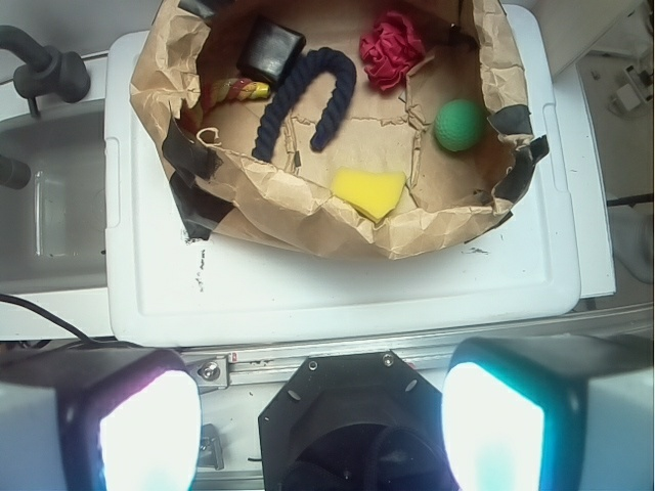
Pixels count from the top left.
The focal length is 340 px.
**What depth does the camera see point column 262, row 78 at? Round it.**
about 30 centimeters

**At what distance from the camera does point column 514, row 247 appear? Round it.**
about 30 centimeters

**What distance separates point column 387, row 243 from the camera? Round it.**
about 19 centimeters

